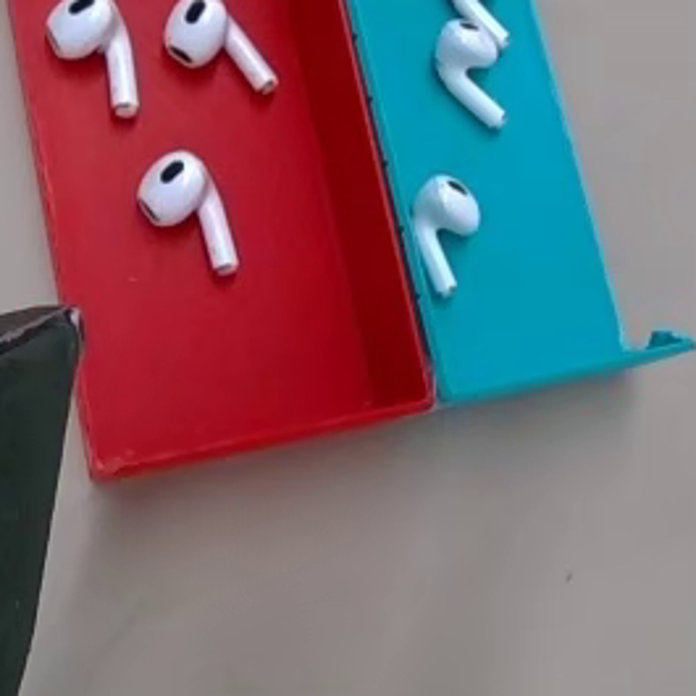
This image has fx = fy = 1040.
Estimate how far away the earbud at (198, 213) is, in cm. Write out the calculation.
Actual span ≈ 2.8 cm
Edge pixels: (151, 166), (234, 250)
Apparent span = √((234 − 151)² + (250 − 166)²) = 118 px
Distance = focal length × actual span ÷ apparent span = 1040 × 2.8 ÷ 118 = 24.7 cm
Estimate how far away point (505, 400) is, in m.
0.271
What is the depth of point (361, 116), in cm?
24.9
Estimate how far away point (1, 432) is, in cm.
7.9
